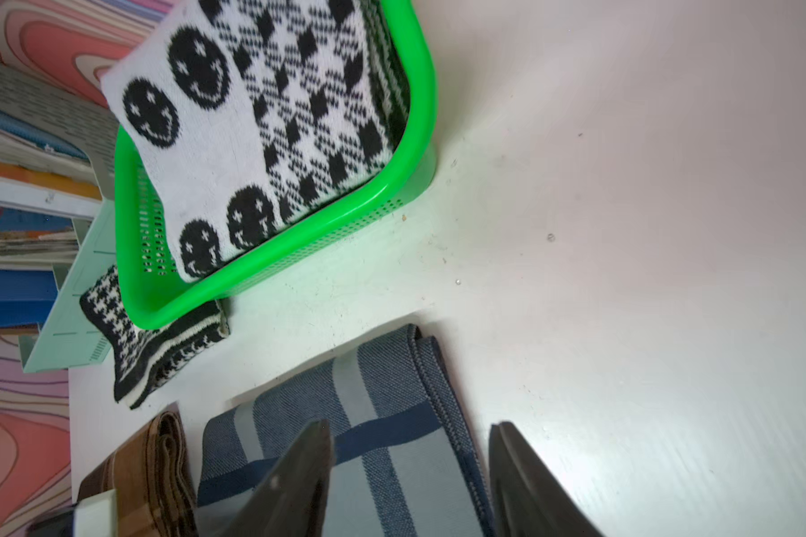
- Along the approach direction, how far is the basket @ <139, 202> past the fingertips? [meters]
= 0.28
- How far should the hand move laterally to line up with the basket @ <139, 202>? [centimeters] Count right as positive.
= -32
